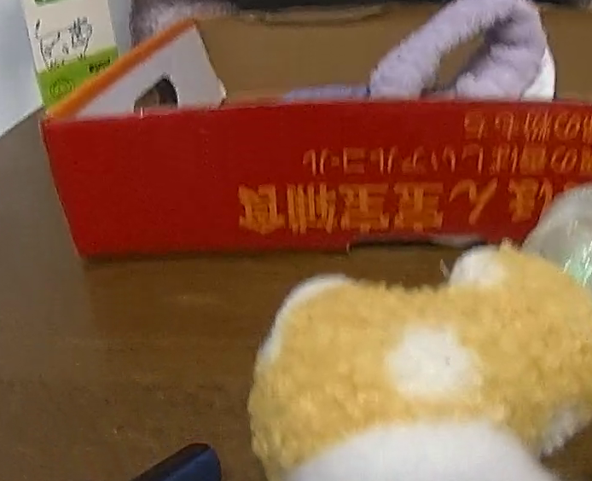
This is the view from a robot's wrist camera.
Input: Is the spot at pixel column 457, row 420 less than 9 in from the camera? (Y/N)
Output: Y.
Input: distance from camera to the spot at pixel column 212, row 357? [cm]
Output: 22.7 cm.
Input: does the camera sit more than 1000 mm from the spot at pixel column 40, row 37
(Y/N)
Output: N.
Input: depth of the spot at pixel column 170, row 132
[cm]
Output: 25.3 cm.
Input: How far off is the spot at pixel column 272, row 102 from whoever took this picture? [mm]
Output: 241 mm.
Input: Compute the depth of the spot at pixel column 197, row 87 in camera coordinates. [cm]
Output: 43.2 cm.
